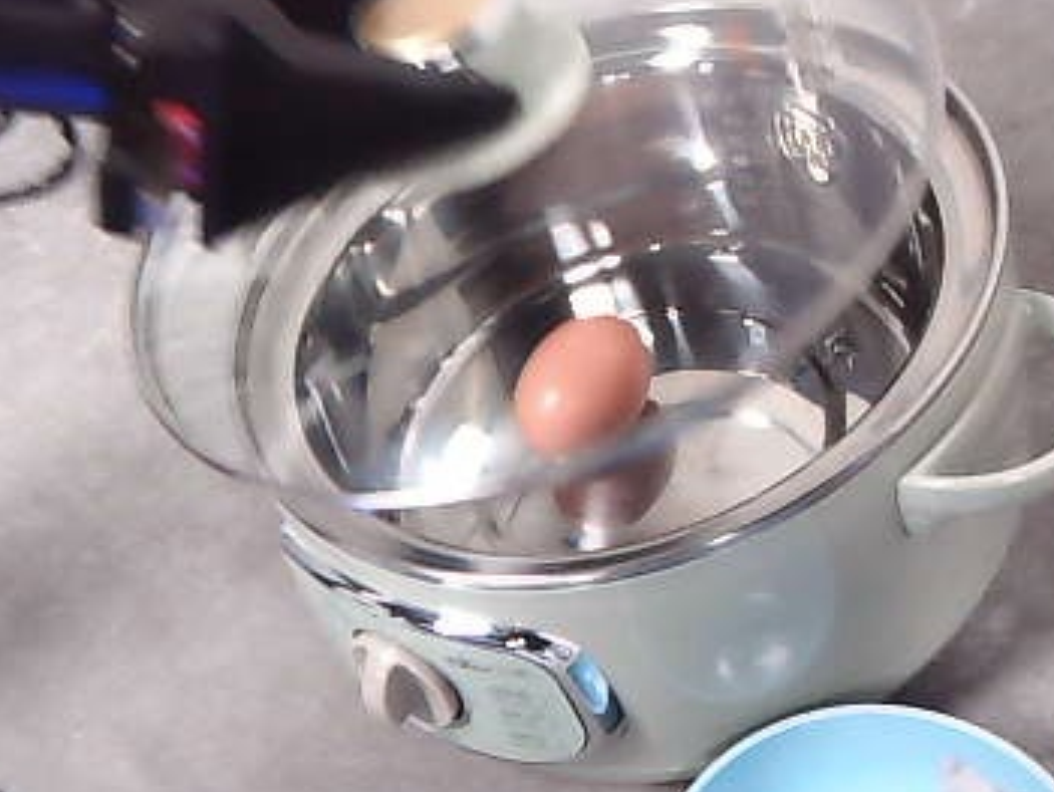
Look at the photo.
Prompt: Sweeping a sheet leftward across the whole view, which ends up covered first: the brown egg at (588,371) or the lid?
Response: the brown egg

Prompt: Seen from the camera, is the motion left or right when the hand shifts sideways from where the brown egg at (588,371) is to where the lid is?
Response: left

